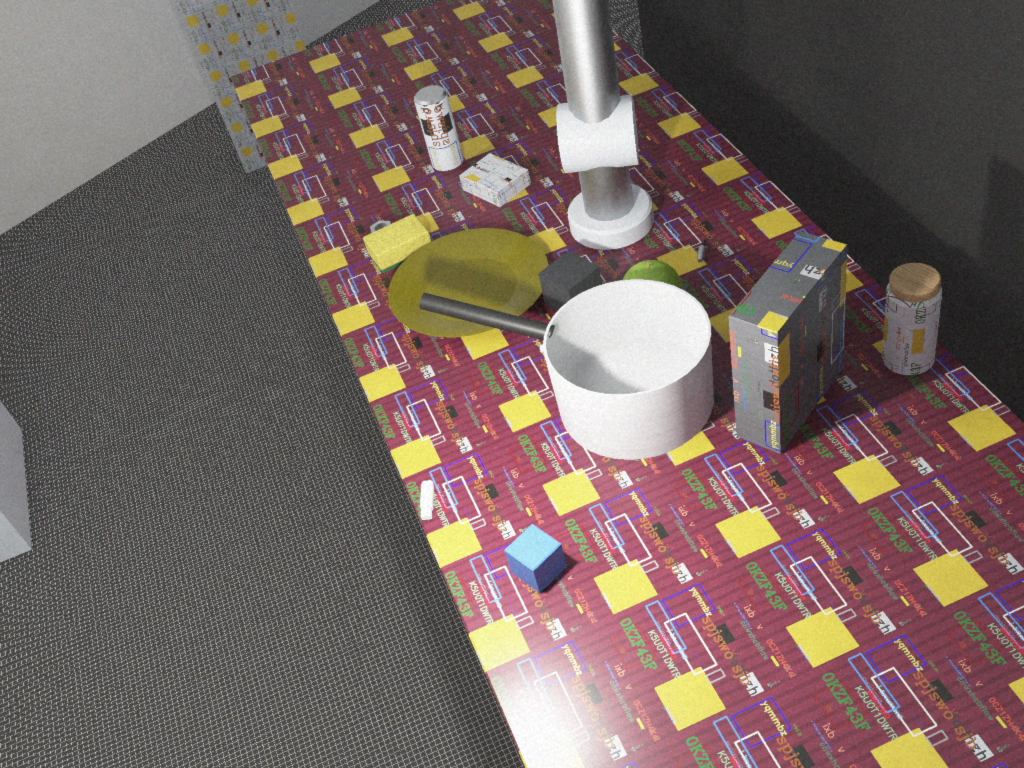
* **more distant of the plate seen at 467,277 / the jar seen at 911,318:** The plate
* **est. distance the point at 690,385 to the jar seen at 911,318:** 0.3 metres
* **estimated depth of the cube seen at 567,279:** 1.5 metres
